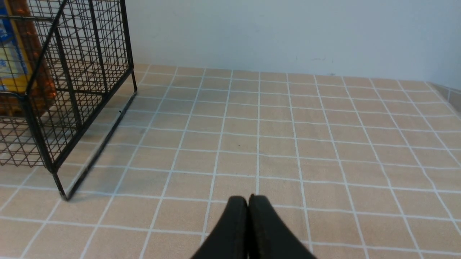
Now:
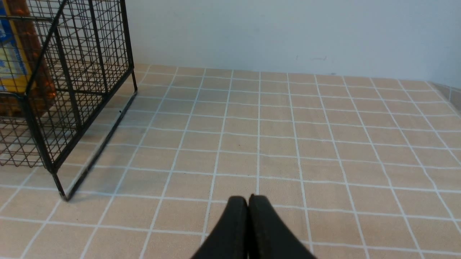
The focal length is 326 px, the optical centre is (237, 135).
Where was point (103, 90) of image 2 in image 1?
[103, 90]
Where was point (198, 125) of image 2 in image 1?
[198, 125]
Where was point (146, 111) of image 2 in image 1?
[146, 111]
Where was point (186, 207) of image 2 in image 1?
[186, 207]
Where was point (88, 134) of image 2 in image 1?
[88, 134]
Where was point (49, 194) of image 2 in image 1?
[49, 194]
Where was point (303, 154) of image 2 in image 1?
[302, 155]
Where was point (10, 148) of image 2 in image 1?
[10, 147]
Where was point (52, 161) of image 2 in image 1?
[52, 160]
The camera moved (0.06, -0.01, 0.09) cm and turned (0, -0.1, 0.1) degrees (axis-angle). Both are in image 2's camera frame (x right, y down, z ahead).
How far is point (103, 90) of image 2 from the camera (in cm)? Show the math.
Match in image 1: (103, 90)
Lens distortion: small
Corrected for the turn = (103, 90) rotated by (0, 0.1, -0.1) degrees = (104, 90)
Shift in x = 104 − 103 = 1 px, too small to triangulate
Depth by eye ≈ 43.1 cm
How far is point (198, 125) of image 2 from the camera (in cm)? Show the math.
Match in image 1: (198, 125)
Lens distortion: small
Corrected for the turn = (198, 125) rotated by (0, 0.1, -0.1) degrees = (199, 125)
Shift in x = 199 − 198 = 1 px, too small to triangulate
Depth by eye ≈ 44.7 cm
